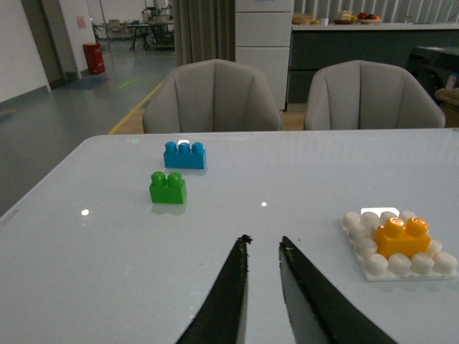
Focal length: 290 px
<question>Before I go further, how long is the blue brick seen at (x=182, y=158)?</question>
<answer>98 millimetres.</answer>
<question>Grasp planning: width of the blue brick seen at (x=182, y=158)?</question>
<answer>59 millimetres.</answer>
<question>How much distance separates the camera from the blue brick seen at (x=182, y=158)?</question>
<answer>666 millimetres.</answer>
